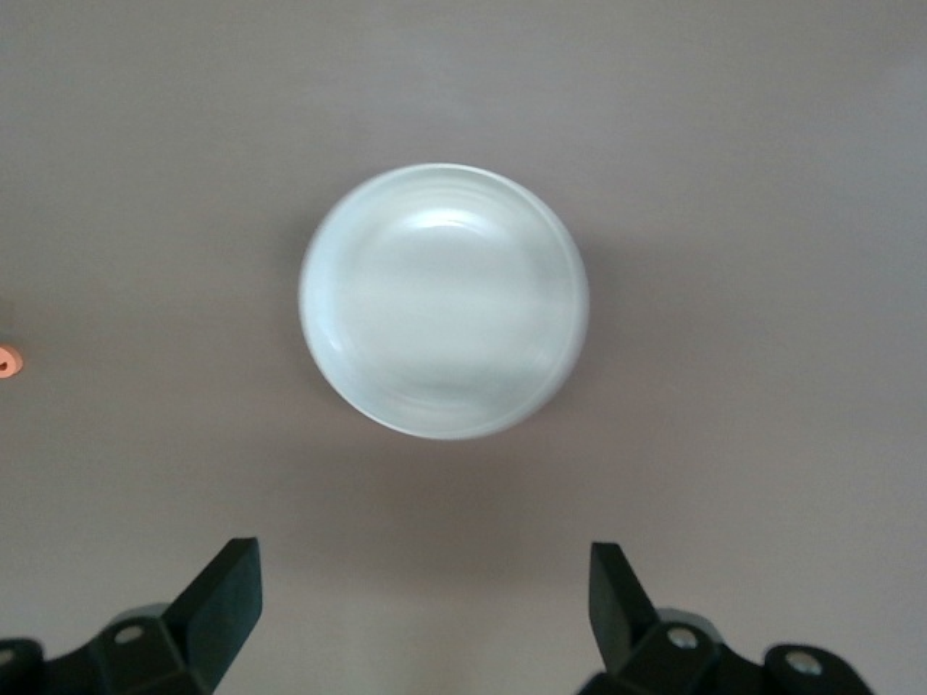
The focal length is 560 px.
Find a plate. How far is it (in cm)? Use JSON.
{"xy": [445, 296], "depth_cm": 41.3}
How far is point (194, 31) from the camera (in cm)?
36.5
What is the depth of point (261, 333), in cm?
42.8
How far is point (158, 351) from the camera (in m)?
0.43
